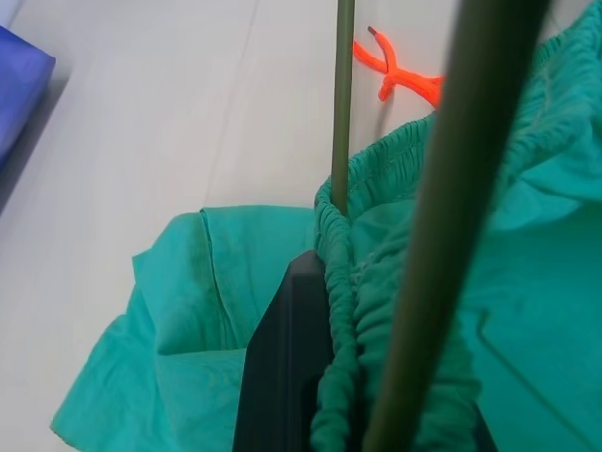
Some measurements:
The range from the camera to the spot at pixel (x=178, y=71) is 317 mm.
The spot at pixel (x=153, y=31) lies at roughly 353 mm from the camera.
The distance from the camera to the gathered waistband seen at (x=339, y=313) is 70 mm.
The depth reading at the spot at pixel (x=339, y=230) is 89 mm.
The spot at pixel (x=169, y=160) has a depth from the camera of 283 mm.
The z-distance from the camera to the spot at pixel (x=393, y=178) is 119 mm.
